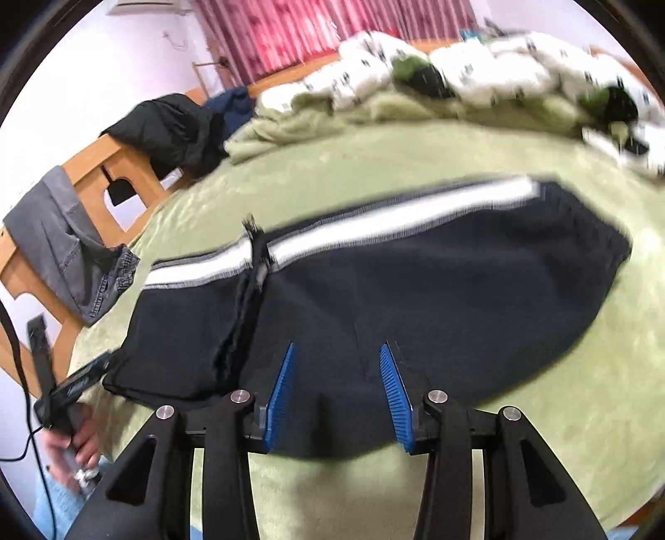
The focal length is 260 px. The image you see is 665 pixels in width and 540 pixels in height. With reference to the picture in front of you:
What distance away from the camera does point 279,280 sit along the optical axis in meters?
0.28

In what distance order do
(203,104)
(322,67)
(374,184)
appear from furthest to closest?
(203,104)
(322,67)
(374,184)

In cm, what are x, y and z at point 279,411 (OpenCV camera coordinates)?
(-2.0, 4.3, 7.8)

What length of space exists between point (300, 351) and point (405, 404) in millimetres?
149

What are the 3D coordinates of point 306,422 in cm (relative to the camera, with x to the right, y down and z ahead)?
(-2.3, 10.4, 17.1)

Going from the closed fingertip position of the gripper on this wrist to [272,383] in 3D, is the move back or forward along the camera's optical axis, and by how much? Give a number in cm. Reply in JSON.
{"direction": "back", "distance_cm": 4.3}

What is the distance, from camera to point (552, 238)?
17.9cm

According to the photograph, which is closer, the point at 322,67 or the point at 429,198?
the point at 429,198

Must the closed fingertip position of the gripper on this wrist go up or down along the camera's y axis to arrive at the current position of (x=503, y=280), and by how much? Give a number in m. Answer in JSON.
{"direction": "up", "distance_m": 0.039}

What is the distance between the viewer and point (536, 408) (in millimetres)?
127

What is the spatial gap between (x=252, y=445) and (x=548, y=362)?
202 millimetres

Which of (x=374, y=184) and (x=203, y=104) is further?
(x=203, y=104)

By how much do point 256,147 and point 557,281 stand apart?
0.87 m

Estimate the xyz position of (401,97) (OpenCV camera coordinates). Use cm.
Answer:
(17.8, -51.2, 55.5)

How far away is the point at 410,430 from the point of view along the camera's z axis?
0.215 ft

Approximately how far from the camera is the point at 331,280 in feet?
0.79

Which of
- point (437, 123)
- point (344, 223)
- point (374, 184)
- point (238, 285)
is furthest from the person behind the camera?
point (437, 123)

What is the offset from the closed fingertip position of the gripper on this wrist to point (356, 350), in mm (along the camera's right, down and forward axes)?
(14, 17, 70)

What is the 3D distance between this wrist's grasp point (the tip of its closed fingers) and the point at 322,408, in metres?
0.07

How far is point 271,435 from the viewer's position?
0.07 metres

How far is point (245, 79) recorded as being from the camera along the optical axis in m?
1.72

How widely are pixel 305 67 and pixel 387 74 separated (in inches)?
16.81

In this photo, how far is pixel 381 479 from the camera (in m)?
0.13

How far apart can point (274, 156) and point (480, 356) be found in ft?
2.44

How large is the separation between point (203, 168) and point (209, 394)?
919 mm

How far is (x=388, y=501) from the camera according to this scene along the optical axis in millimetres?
121

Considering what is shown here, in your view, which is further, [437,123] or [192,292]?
[437,123]
